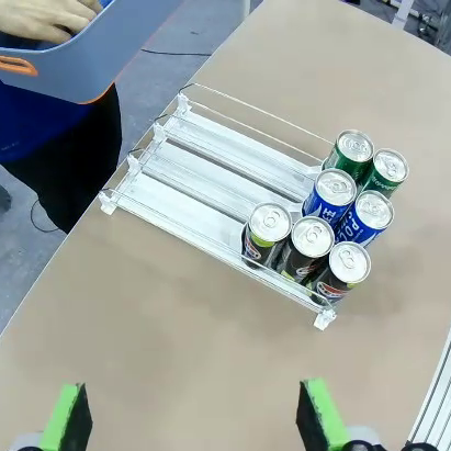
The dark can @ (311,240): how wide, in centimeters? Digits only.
4.7
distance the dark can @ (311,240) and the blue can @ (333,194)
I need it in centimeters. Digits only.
6.3
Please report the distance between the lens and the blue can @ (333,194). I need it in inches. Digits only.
17.4
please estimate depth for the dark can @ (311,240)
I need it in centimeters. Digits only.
44.1
